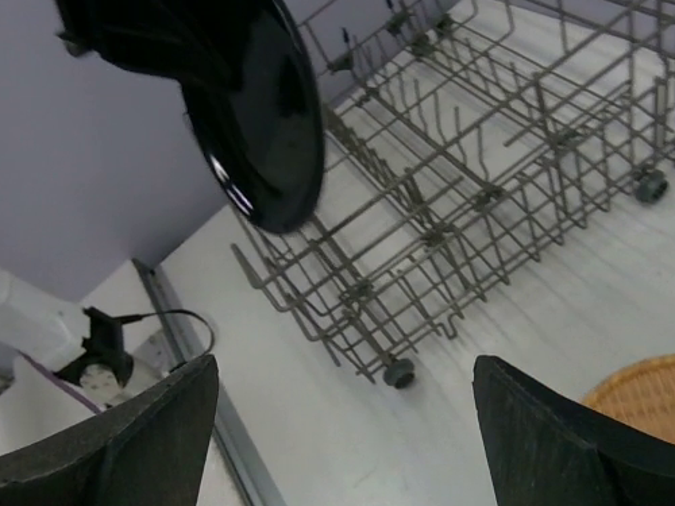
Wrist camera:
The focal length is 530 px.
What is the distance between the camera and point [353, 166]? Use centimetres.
78.2 centimetres
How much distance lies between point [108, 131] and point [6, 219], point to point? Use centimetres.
19.9 centimetres
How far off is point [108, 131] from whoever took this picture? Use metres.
0.789 metres
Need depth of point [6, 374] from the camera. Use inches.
35.1 inches
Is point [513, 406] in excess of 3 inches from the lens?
yes
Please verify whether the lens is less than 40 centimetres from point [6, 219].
no
